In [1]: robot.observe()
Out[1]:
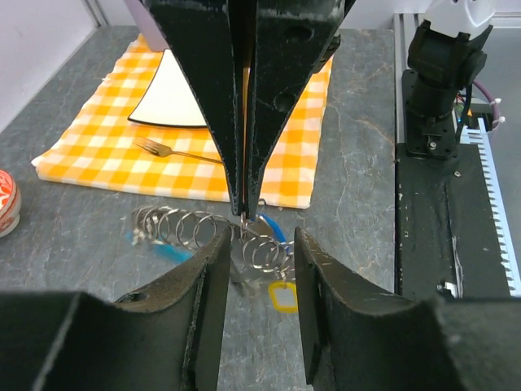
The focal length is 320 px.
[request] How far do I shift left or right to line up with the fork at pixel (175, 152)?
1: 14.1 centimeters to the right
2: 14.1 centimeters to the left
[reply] 2
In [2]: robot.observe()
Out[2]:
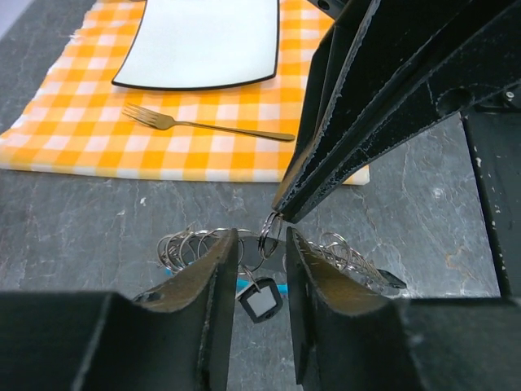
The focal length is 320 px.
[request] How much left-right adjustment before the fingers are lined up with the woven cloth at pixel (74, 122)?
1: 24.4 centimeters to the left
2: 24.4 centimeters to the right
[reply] 1
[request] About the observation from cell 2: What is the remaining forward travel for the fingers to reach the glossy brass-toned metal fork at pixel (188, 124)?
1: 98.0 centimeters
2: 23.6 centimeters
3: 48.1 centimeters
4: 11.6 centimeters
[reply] 2
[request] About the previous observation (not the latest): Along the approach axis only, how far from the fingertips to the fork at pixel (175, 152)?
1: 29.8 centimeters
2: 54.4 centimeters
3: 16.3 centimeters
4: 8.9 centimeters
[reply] 1
